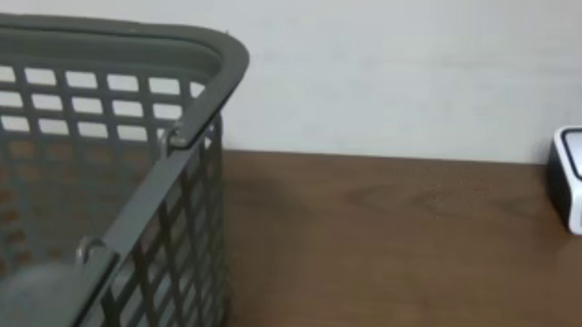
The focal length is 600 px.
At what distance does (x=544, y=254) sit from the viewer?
0.644 m

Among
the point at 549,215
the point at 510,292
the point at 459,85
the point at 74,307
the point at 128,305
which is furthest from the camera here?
the point at 459,85

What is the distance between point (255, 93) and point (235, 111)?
0.137 feet

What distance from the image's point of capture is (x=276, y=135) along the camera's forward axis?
2.766 ft

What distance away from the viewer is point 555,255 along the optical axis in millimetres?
640

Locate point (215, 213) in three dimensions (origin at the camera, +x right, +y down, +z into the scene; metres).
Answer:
(-0.054, 0.037, 0.456)

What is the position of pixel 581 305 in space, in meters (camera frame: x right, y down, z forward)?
(0.299, 0.147, 0.575)

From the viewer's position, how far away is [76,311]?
251mm

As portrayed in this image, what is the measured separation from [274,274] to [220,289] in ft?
0.436

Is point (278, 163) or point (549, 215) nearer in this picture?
point (549, 215)

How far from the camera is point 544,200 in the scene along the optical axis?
0.725m

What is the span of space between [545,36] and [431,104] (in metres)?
0.167

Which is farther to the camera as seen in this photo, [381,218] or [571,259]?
[381,218]

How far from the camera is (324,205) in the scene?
74.5 centimetres

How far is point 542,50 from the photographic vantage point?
71.4 centimetres

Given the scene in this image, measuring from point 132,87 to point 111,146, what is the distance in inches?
2.29

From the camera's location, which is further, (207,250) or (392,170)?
(392,170)

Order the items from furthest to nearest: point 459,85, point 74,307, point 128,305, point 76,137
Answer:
point 459,85 → point 76,137 → point 128,305 → point 74,307

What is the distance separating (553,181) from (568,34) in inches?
7.19

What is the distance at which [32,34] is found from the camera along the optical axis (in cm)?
50.3

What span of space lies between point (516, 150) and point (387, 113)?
0.188m

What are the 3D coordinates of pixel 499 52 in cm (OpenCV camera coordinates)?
(26.0, -13.9, 72.5)

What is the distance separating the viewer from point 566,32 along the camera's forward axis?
2.289ft
